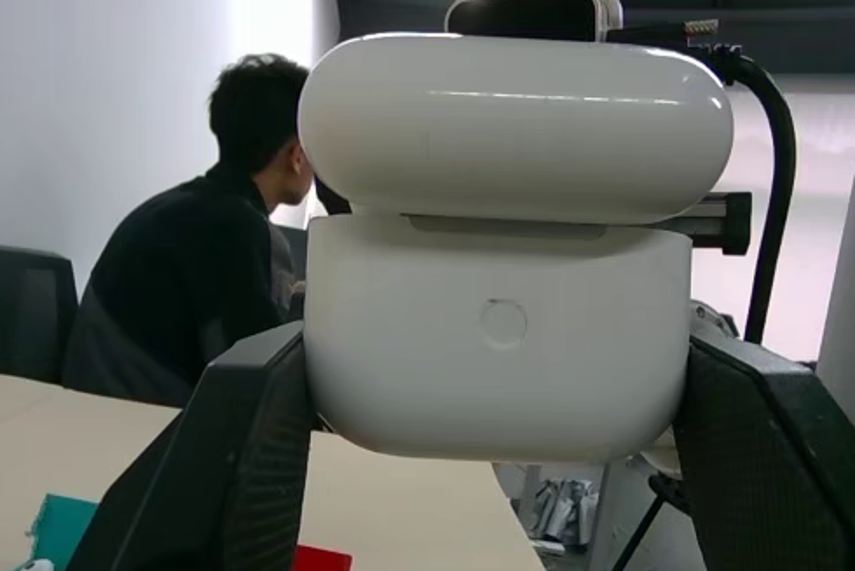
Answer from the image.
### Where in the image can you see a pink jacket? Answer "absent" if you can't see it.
absent

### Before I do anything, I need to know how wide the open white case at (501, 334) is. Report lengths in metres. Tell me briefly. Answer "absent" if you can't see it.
The span of the open white case at (501, 334) from edge to edge is 0.050 meters.

